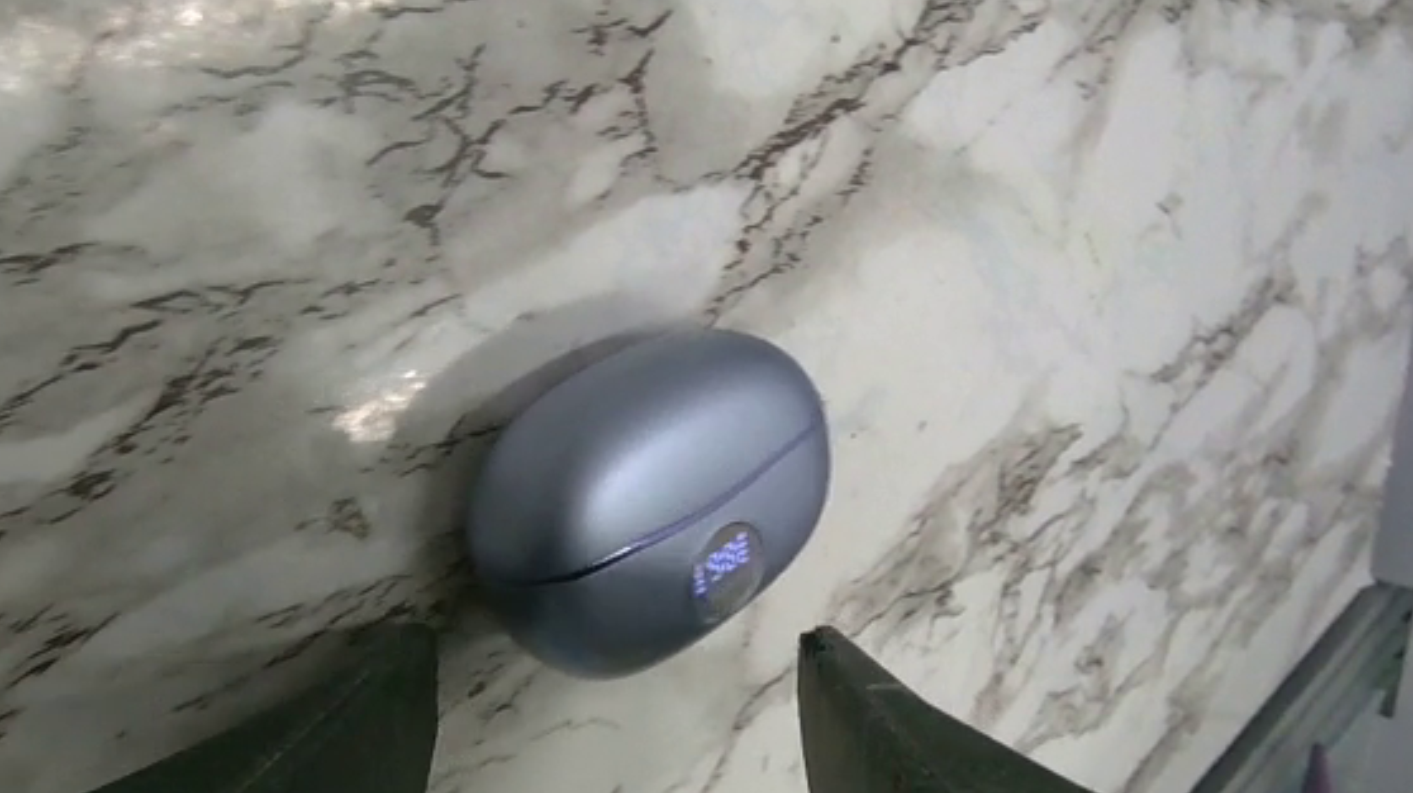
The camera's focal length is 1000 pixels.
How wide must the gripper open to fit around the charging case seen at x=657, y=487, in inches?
2.3
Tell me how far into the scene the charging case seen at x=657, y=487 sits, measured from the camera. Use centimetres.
13.9
